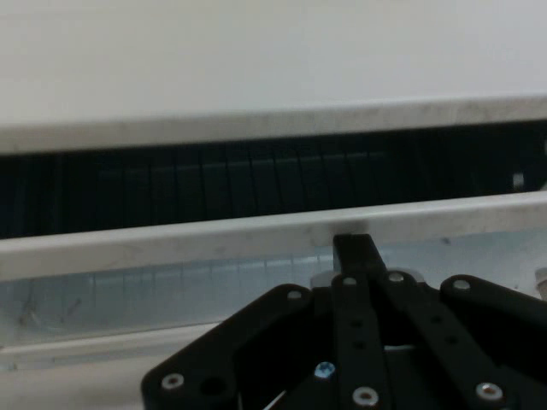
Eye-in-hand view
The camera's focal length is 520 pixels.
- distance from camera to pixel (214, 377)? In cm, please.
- approximately 10.9cm
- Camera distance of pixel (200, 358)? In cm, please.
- approximately 11.6cm
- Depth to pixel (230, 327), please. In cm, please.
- approximately 12.8cm
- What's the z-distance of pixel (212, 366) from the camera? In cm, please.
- approximately 11.3cm
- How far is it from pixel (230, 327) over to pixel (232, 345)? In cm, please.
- approximately 0.8cm
